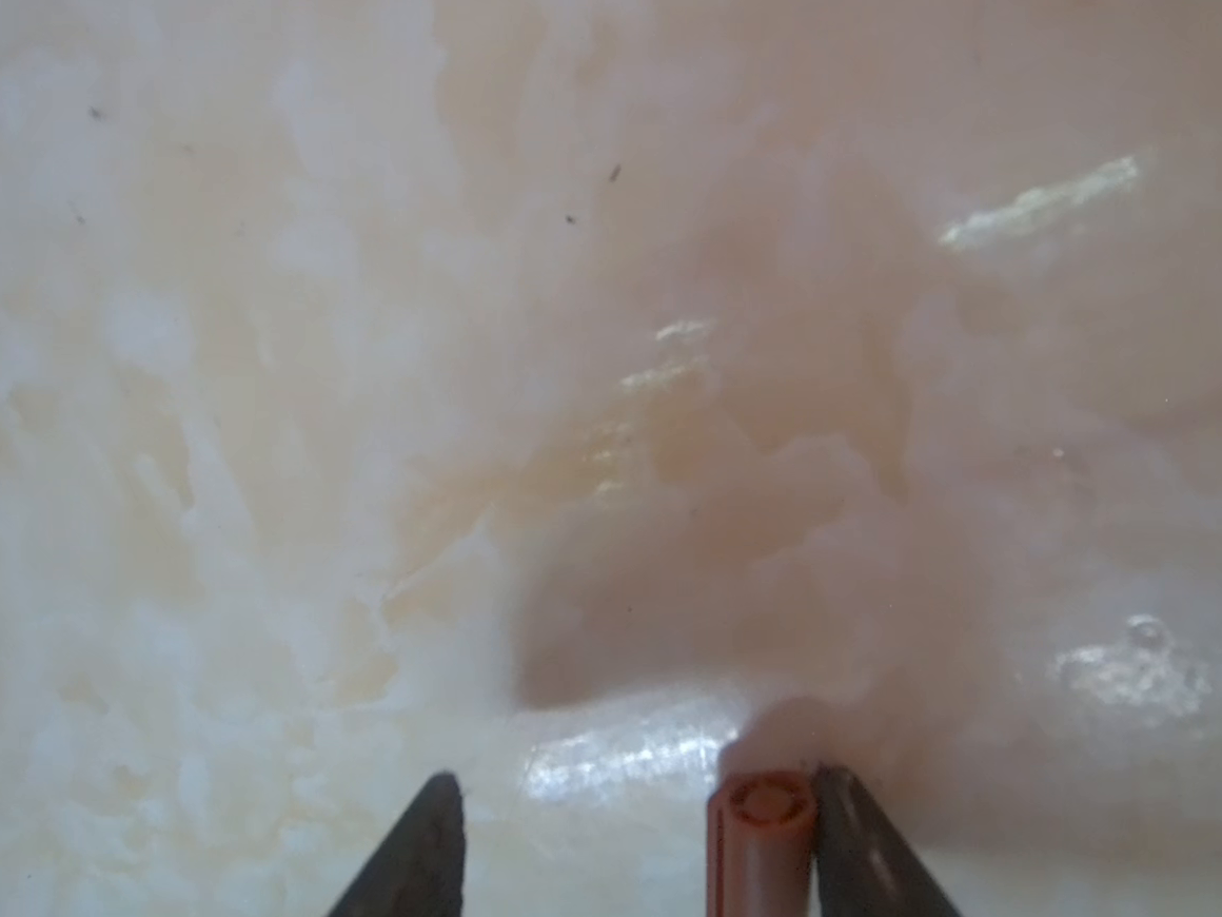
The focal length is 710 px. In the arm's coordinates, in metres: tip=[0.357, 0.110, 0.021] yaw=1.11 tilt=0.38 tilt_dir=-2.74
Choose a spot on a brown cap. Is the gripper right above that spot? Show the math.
Brown cap: at (763, 807)
Going straight down, the gripper lands at: (647, 757)
Offset right in the image: about 0.017 m
Offset up in the image: about 0.000 m
Image right, in the arm's axes = (cos(yaw), sin(yaw)) = (cos(1.11), sin(1.11)) = (0.445, 0.896)
Image up, in the arm's axes = (-sin(yaw), cos(yaw)) = (-0.896, 0.445)
Move = offset right * image right + offset up * image up = 0.017 * (0.445, 0.896) + 0.000 * (-0.896, 0.445) = (0.008, 0.015) m
Target = tip + move = (0.357, 0.110) + (0.008, 0.015) = (0.365, 0.125) m
Length of the move = sqrt(0.008^2 + 0.015^2) = 0.017 m
Lined up (within 0.02 m)? 0.017 < 0.02, so yes
